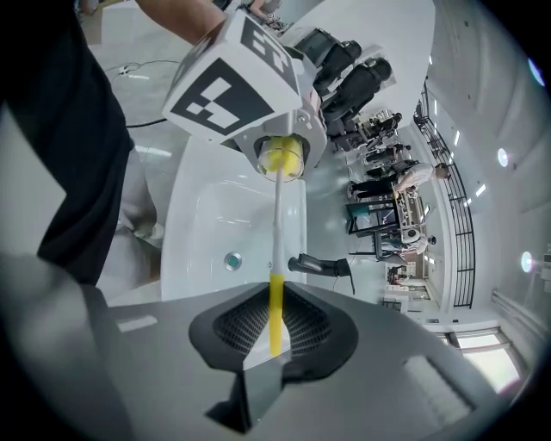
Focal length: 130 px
(1) Range to pixel (x=261, y=246)?
Solution: 35.7 centimeters
(2) Depth of pixel (x=393, y=274) from the viewer?
Solution: 463.2 centimeters
(3) What's the distance to pixel (x=176, y=282) from the camera position?
Solution: 21.1 centimeters
(4) What depth does the camera see pixel (x=342, y=203) at?
Solution: 183.1 centimeters
(5) Has pixel (x=315, y=117) got more than 4.7 centimeters of space between it and the camera? (yes/no)
Solution: yes
